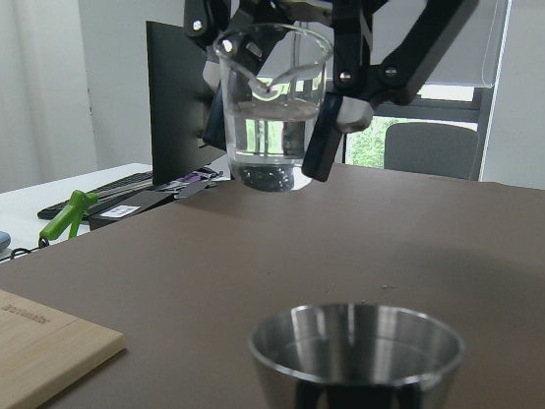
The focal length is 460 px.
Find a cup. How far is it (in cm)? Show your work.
Pixel: (272, 61)
Opposite edges: (249, 185), (277, 24)
Apparent span = √((277 − 249)² + (185 − 24)²) = 163 px
Real span ≈ 6.5 cm
Depth = focal length × real span ÷ apparent span = 460 × 6.5 ÷ 163 = 18.3 cm
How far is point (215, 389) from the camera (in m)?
0.42
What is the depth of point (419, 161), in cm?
226.6
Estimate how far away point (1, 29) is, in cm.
211.5
